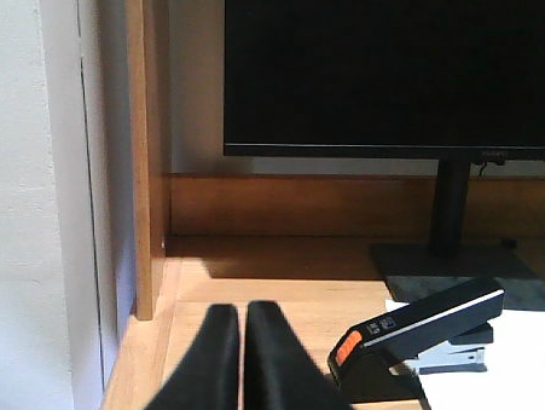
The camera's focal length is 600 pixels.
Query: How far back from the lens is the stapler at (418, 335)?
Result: 476 millimeters
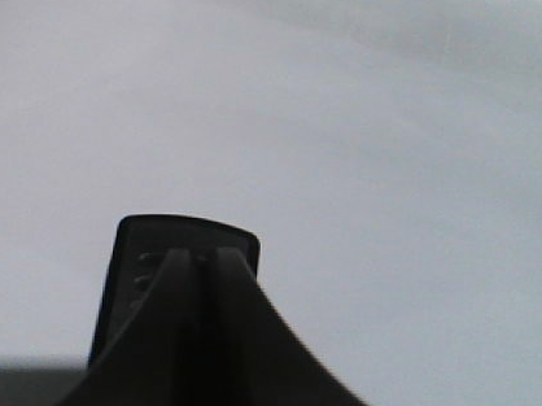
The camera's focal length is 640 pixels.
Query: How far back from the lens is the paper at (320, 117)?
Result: 225 millimeters
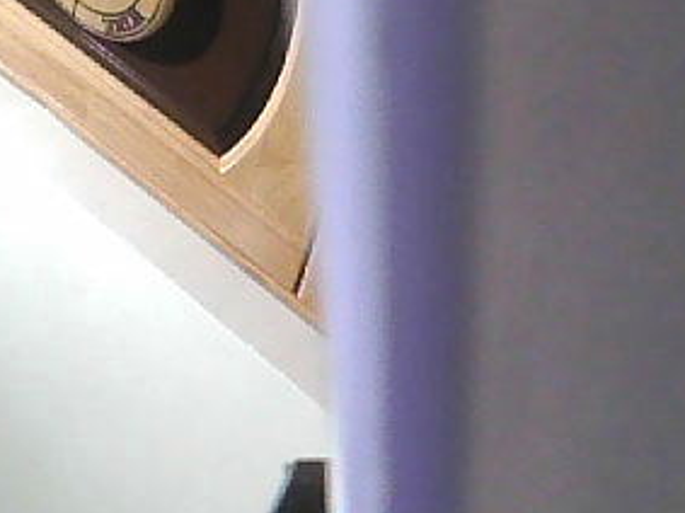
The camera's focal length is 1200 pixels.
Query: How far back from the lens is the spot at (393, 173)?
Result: 71 millimeters
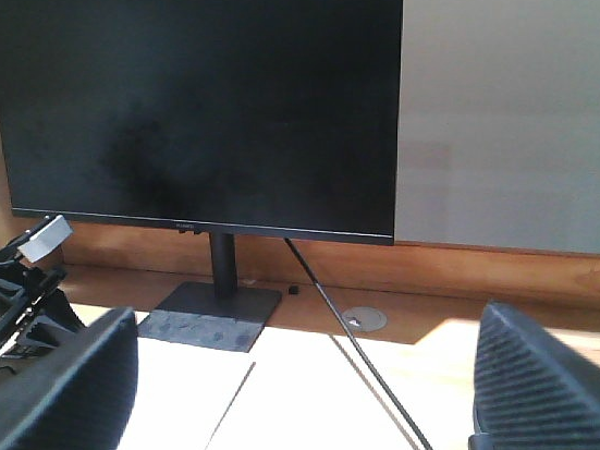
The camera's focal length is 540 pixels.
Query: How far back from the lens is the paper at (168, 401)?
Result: 611 millimeters
